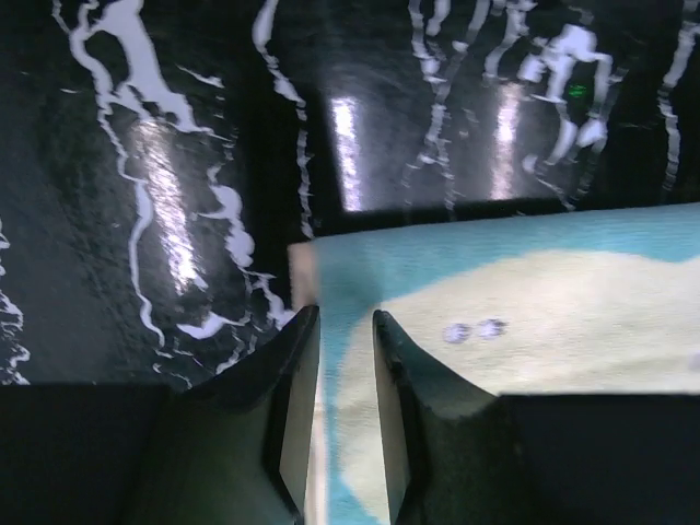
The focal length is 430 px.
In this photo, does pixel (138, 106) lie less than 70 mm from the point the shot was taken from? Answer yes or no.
No.

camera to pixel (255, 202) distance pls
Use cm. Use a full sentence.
Pixel (255, 202) is at a depth of 13.7 cm.

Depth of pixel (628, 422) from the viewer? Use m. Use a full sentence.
From the lens, pixel (628, 422) is about 0.032 m away.

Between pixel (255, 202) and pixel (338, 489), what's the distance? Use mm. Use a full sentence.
Measured point to point, pixel (255, 202) and pixel (338, 489) are 134 mm apart.

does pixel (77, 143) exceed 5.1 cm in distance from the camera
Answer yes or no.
Yes.

